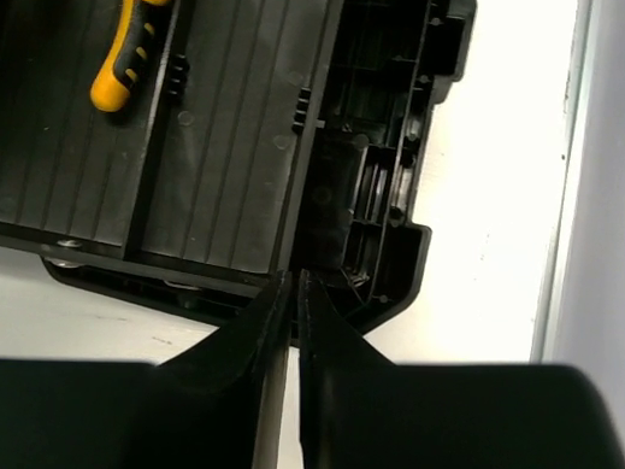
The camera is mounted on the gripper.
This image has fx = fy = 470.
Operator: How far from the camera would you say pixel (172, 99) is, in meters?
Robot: 0.19 m
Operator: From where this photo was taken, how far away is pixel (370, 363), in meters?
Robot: 0.08 m
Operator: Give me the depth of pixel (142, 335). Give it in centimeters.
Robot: 38 cm
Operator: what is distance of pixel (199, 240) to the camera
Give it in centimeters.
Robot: 19 cm
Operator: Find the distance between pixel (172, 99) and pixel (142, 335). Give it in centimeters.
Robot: 25 cm
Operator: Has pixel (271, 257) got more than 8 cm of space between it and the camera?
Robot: yes
